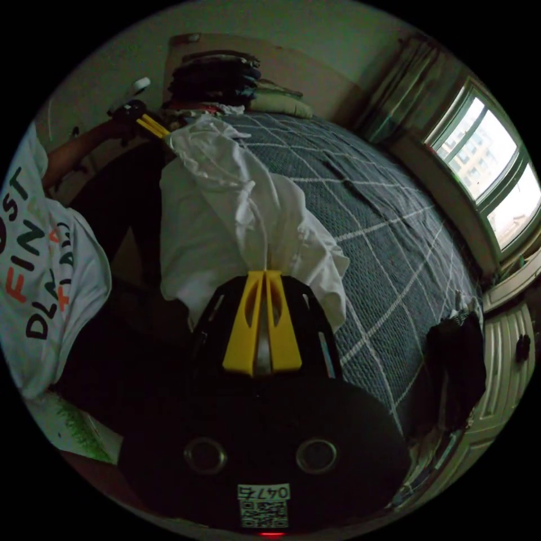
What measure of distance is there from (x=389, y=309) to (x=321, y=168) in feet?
1.89

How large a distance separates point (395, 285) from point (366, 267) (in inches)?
5.62

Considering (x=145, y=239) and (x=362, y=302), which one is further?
(x=145, y=239)

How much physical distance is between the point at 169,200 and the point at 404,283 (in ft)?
2.50

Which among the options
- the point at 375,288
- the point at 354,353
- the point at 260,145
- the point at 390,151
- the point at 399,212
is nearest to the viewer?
the point at 354,353

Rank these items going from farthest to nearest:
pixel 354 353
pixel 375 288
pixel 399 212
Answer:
pixel 399 212, pixel 375 288, pixel 354 353

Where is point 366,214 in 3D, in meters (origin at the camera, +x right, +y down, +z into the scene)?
(0.351, -0.221, 0.506)

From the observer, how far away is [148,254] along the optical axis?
662 mm

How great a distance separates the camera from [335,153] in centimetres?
69.5

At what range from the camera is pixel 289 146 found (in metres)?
0.57

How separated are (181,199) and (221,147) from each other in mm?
193

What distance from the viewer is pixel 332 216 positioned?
421 mm

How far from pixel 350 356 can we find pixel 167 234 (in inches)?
20.34

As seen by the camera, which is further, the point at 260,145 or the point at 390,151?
the point at 390,151

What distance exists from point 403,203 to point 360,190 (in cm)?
50.3

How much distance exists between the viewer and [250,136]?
20.16 inches

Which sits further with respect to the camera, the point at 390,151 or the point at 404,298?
the point at 390,151

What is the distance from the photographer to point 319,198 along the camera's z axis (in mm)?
449

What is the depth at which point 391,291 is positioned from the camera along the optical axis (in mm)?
396

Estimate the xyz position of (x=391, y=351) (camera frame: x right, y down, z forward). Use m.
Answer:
(0.309, 0.202, 0.310)

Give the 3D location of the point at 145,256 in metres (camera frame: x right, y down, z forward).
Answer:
(-0.650, -0.091, 0.654)

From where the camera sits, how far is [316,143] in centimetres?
68.4

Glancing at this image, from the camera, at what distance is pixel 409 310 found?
1.269 feet
